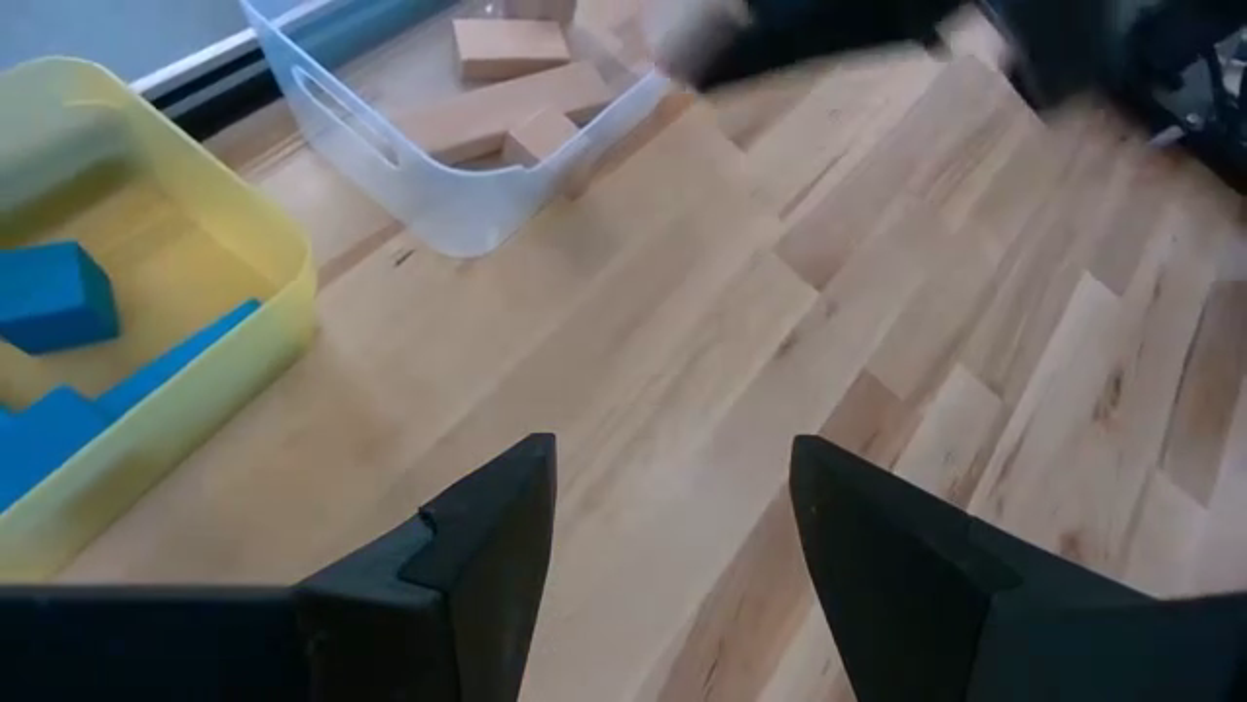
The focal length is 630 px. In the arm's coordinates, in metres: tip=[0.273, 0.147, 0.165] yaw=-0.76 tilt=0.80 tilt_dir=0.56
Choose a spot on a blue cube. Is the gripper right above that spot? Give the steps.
Blue cube: at (59, 311)
Where the gripper would land: (548, 568)
Offset right in the picture ~ -0.185 m
Offset up in the picture ~ 0.080 m
Picture right, in the arm's axes = (cos(yaw), sin(yaw)) = (cos(-0.76), sin(-0.76)) = (0.725, -0.689)
Picture up, in the arm's axes = (-sin(yaw), cos(yaw)) = (0.689, 0.725)
Move = offset right * picture right + offset up * picture up = -0.185 * (0.725, -0.689) + 0.080 * (0.689, 0.725) = (-0.079, 0.185) m
New position = tip + move = (0.273, 0.147) + (-0.079, 0.185) = (0.194, 0.332) m
Length of the move = sqrt((-0.079)**2 + 0.185**2) = 0.201 m
Lined up (within 0.02 m)? 0.201 >= 0.02, so no
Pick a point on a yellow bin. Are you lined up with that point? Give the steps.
Yellow bin: at (113, 186)
Where the gripper would land: (548, 568)
Offset right in the picture ~ -0.198 m
Offset up in the picture ~ 0.150 m
Picture right, in the arm's axes = (cos(yaw), sin(yaw)) = (cos(-0.76), sin(-0.76)) = (0.725, -0.689)
Picture up, in the arm's axes = (-sin(yaw), cos(yaw)) = (0.689, 0.725)
Move = offset right * picture right + offset up * picture up = -0.198 * (0.725, -0.689) + 0.150 * (0.689, 0.725) = (-0.040, 0.245) m
New position = tip + move = (0.273, 0.147) + (-0.040, 0.245) = (0.233, 0.392) m
Length of the move = sqrt((-0.040)**2 + 0.245**2) = 0.248 m
Lined up (within 0.02 m)? 0.248 >= 0.02, so no
